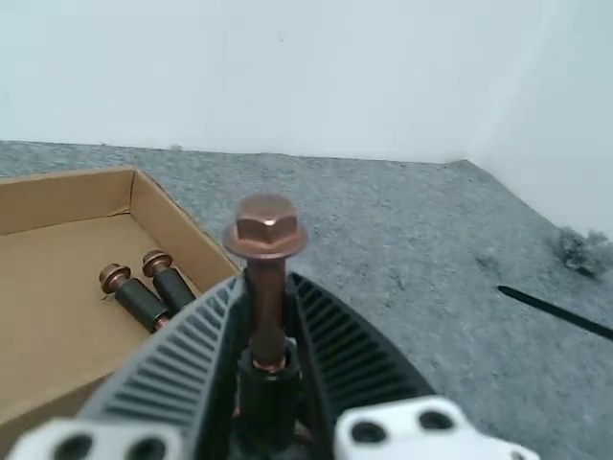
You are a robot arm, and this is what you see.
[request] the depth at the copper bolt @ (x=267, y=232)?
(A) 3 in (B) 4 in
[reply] B
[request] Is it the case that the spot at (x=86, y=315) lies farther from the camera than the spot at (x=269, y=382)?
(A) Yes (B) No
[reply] A
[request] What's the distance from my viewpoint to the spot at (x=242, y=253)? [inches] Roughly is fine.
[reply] 4 in
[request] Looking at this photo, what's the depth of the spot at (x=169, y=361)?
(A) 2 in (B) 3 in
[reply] B
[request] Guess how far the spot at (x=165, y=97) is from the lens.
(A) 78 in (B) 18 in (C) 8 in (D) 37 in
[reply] B
